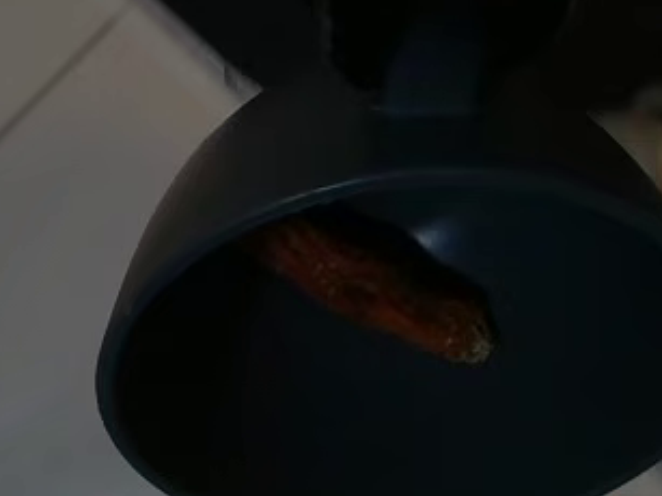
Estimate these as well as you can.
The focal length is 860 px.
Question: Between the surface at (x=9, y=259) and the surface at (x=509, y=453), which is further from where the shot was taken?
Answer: the surface at (x=9, y=259)

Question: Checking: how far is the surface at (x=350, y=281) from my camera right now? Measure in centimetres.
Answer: about 15.7 cm

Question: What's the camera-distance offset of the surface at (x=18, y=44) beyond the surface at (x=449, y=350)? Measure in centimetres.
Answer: about 39.5 cm

